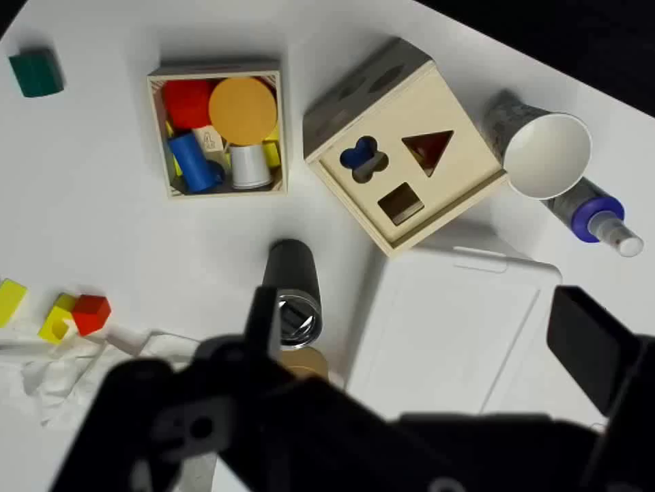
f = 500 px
Checking pixel (575,330) against pixel (157,29), the one with less depth is pixel (575,330).
The distance separating pixel (575,330) and pixel (138,337) is roughly 65.9 cm.
Comparing pixel (138,337) and pixel (78,149), the smaller distance from the camera belongs to pixel (78,149).
Pixel (203,238) appears at a camera distance of 63.5 cm.
By my estimate, pixel (50,231) is 61.8 cm from the camera.
The z-distance from the camera to pixel (501,353) is 59.0 cm.
The segment joining pixel (50,231) and pixel (78,149) has a length of 11.9 cm.
